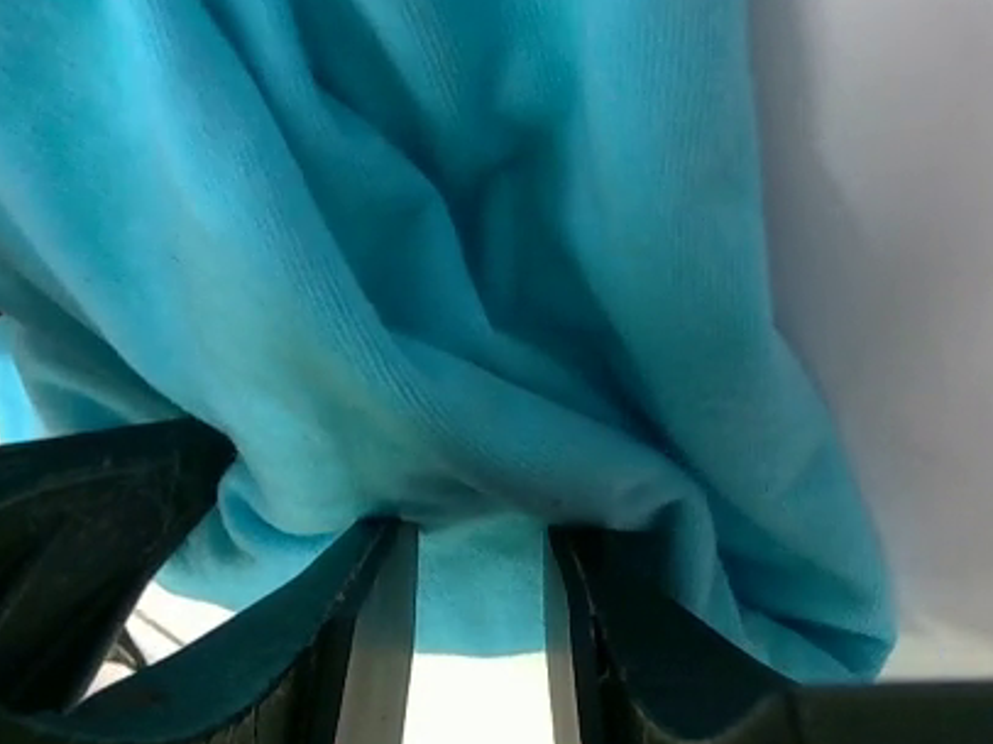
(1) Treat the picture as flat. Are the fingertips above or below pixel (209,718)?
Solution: above
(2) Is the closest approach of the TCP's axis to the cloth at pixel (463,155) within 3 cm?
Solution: no
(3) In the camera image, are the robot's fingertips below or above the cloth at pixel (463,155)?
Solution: below
